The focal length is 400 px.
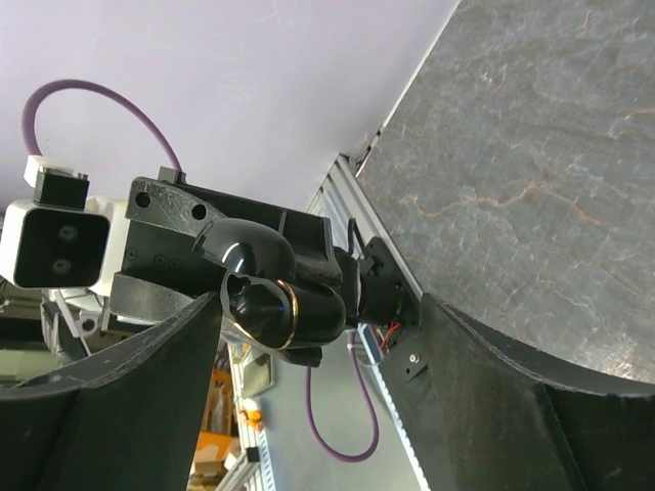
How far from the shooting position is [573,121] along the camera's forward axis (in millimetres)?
364

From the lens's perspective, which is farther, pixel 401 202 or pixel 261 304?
pixel 401 202

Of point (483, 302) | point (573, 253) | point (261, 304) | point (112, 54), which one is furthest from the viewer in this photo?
point (112, 54)

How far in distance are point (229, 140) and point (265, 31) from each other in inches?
6.90

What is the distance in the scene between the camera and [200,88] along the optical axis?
584 mm

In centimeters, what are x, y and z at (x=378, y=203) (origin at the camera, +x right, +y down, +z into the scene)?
(7.8, -6.4, 59.7)

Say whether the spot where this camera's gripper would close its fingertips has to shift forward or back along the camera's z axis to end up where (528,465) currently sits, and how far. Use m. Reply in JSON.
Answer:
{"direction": "back", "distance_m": 0.077}

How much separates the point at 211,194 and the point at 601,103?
0.34m

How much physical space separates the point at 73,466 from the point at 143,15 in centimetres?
58.3

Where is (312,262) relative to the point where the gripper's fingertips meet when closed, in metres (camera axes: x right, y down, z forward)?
(-0.003, -0.015, -0.002)

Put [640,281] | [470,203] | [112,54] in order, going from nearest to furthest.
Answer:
[640,281] → [470,203] → [112,54]

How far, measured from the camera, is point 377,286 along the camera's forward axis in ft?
1.56

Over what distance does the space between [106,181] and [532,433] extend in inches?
27.66

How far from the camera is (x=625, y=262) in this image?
30.7 cm

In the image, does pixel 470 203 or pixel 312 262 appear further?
pixel 470 203

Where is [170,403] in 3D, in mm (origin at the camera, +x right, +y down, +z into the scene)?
(-39, 39, 100)

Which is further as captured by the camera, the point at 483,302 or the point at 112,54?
the point at 112,54

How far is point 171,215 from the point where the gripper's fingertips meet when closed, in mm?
91

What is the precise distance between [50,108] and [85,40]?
0.366 feet

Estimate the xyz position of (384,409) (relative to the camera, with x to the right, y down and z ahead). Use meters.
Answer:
(0.074, 0.205, 0.501)

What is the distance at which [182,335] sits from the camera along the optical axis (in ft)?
0.35

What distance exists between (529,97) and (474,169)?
0.09 meters

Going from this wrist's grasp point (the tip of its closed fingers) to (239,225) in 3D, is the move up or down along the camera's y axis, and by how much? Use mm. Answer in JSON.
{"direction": "up", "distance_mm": 28}

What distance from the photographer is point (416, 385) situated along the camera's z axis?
1.506 feet

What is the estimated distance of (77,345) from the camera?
0.61 m

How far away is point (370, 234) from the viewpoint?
591mm

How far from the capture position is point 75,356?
0.61 m
